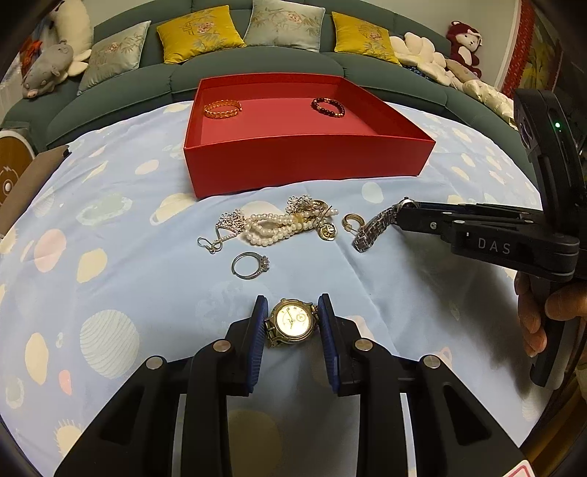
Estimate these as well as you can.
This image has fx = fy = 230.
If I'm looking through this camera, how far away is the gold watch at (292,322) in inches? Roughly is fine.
4 in.
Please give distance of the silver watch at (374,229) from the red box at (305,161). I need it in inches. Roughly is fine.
3 in.
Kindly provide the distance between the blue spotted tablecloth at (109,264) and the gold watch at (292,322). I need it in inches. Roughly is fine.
6 in.
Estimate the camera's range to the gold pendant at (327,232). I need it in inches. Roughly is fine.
6 in.
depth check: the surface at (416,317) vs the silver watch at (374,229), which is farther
The silver watch at (374,229).
